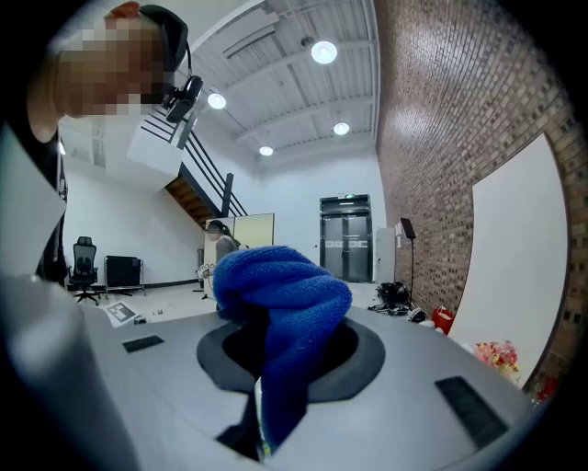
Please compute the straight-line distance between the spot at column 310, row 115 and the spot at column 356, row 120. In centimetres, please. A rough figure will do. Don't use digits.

one hundred eighty-eight centimetres

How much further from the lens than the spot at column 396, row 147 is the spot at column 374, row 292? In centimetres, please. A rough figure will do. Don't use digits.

seventy-eight centimetres

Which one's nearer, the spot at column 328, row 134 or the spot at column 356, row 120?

the spot at column 356, row 120

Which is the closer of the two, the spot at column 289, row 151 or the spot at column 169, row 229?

the spot at column 169, row 229

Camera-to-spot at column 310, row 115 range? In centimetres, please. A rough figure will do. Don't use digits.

four hundred thirty-four centimetres

